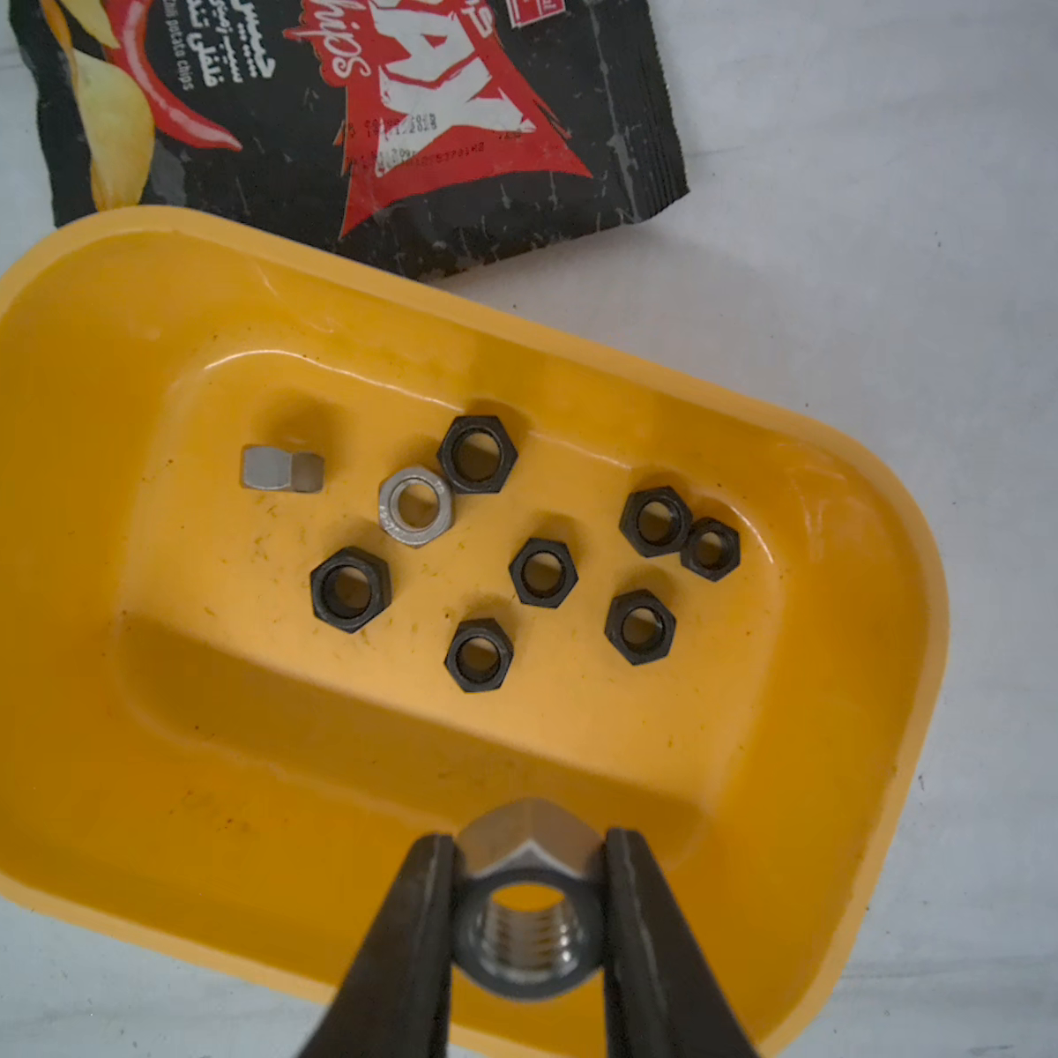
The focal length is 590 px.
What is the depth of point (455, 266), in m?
0.19
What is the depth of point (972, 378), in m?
0.20
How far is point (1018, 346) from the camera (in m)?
0.20
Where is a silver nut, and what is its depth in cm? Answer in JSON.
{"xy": [526, 923], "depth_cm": 9.0}
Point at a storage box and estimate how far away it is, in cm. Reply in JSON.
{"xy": [24, 733], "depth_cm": 16.9}
